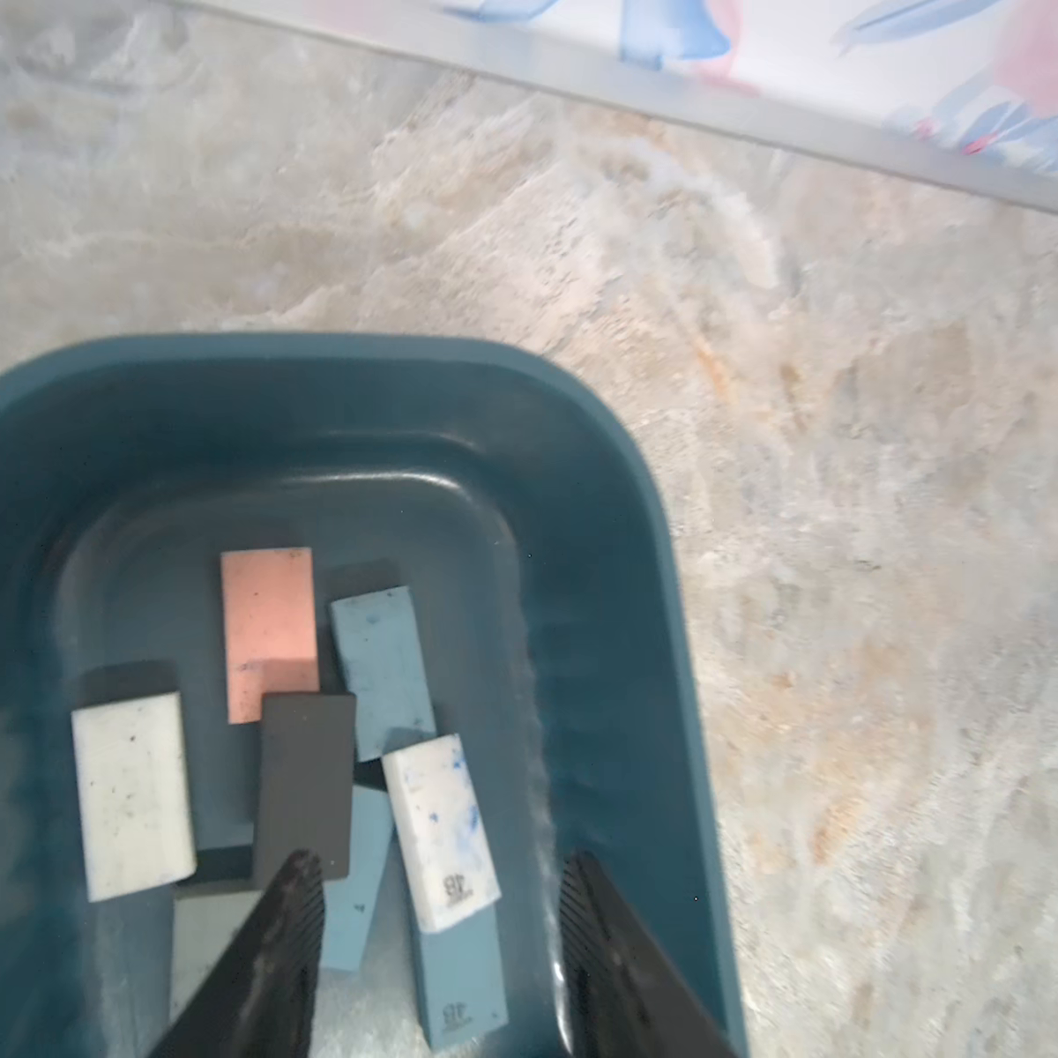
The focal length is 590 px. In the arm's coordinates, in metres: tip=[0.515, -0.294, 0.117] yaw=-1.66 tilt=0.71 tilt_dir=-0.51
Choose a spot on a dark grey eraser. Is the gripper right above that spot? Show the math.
Dark grey eraser: pixel (303, 787)
Spot straight below the gripper: (361, 781)
Gap right in the picture ≈ -0.015 m
Gap up in the picture ≈ 0.000 m
Picture right, in the arm's axes = (cos(yaw), sin(yaw)) = (cos(-1.66), sin(-1.66)) = (-0.089, -0.996)
Picture up, in the arm's axes = (-sin(yaw), cos(yaw)) = (0.996, -0.089)
Move = gap right · picture right + gap up · picture up = -0.015 · (-0.089, -0.996) + 0.000 · (0.996, -0.089) = (0.001, 0.015) m
New position = tip + move = (0.515, -0.294) + (0.001, 0.015) = (0.516, -0.279) m
Distance to move = √(0.001² + 0.015²) = 0.015 m
Lined up (within 0.02 m)? 0.015 < 0.02, so yes
